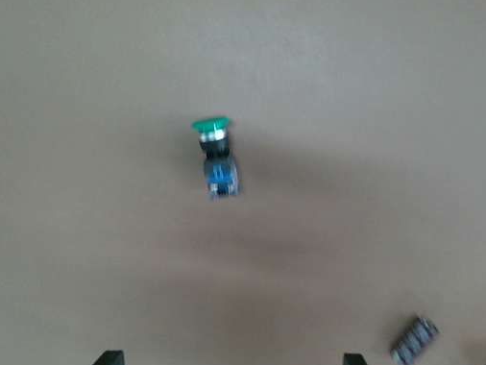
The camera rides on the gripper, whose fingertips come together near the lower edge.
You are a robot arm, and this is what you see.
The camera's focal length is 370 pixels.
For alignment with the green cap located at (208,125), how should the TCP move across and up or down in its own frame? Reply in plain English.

The alignment correction needed for the green cap located at (208,125) in the end effector's frame is 0.039 metres left and 0.135 metres up.

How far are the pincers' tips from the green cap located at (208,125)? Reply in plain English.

Distance from the claw tips to the green cap located at (208,125) is estimated at 0.259 metres.

